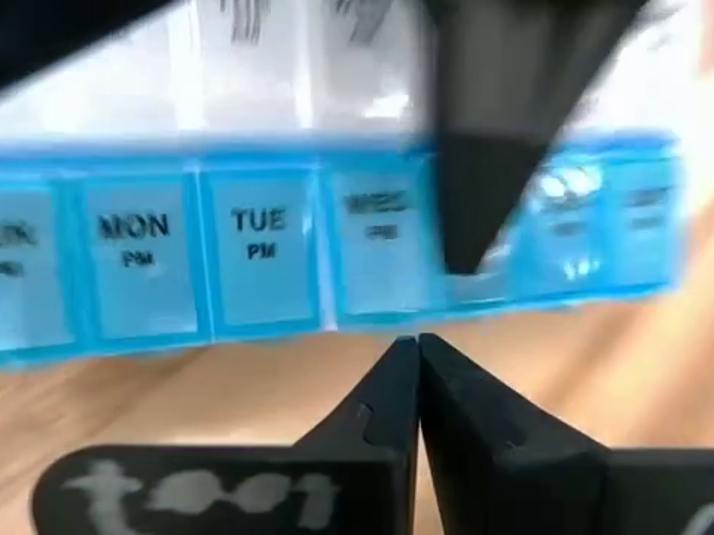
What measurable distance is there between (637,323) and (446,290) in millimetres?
73

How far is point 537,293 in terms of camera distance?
114 millimetres

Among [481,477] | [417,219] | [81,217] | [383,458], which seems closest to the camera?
[383,458]

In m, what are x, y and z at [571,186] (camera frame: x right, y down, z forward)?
(0.055, -0.021, 0.121)

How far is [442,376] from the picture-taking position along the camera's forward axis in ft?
0.27

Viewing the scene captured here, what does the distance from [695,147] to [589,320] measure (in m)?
0.10

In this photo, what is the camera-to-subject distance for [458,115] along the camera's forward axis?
0.330 ft

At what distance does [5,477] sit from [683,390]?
18.2cm

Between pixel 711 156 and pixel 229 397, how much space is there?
7.91 inches

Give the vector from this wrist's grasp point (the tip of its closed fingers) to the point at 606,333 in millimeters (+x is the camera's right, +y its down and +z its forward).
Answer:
(60, 0, 32)

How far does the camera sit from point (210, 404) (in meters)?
0.13

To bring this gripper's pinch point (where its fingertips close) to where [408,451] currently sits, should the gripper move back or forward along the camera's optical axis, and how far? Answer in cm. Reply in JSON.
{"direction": "back", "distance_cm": 5.0}

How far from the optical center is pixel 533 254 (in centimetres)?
11.7

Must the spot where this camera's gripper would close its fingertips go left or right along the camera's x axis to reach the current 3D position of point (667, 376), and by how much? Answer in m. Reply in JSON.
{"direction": "right", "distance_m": 0.075}

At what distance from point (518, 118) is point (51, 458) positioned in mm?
140

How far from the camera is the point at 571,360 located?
136mm

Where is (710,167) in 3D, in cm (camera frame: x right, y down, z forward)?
(13.9, -3.9, 18.2)

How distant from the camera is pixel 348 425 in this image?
0.07 m

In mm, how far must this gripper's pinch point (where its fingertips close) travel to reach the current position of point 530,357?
46

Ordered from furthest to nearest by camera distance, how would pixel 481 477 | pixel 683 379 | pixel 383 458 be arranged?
pixel 683 379 > pixel 481 477 > pixel 383 458

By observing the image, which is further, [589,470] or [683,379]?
[683,379]

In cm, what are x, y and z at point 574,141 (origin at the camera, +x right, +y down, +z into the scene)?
(5.7, -3.3, 12.2)

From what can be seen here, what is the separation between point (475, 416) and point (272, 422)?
76 millimetres

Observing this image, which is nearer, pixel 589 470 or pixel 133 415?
pixel 589 470

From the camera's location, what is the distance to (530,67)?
9.9 centimetres

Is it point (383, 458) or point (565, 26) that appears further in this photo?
point (565, 26)

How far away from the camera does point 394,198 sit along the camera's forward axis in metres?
0.11
